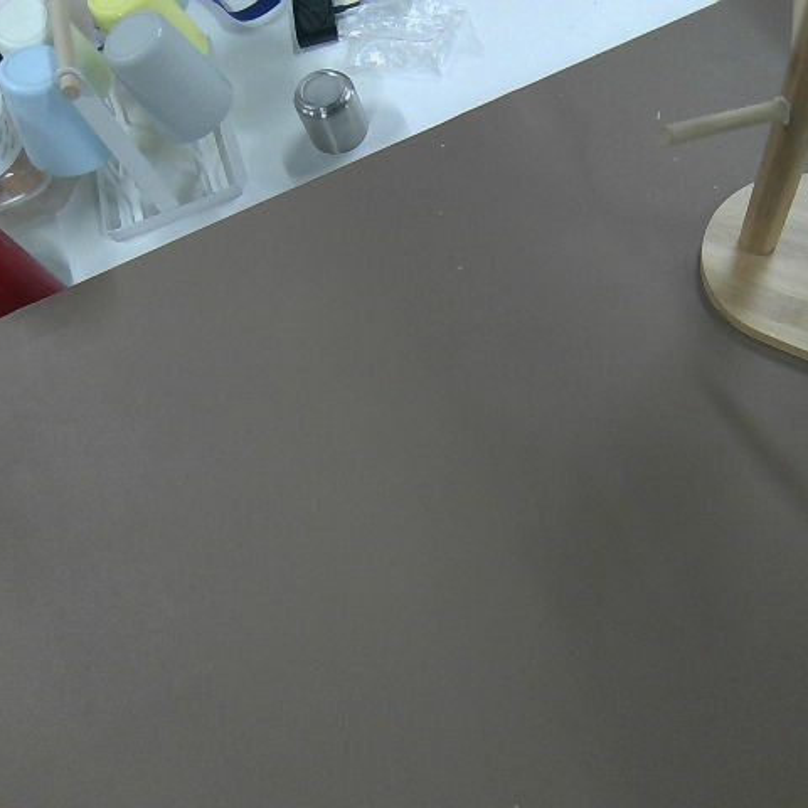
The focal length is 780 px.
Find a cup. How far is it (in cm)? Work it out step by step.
Location: (169, 76)
Opposite edges: (138, 101), (196, 49)
Apparent size = √((196 − 138)² + (101 − 49)²) = 78 px
Physical size ≈ 6.2 cm
Depth = focal length × physical size / apparent size = 780 × 6.2 / 78 = 62.0 cm
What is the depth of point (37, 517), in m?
0.519
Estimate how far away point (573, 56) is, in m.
0.747
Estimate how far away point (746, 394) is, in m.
0.486
